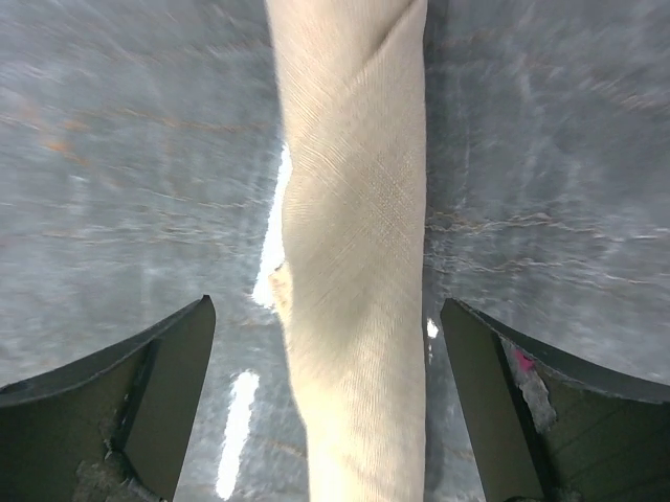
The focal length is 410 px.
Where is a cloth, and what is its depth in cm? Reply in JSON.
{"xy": [350, 54], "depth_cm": 13.0}
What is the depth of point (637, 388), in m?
0.068
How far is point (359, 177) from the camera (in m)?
0.141
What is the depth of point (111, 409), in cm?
8.1
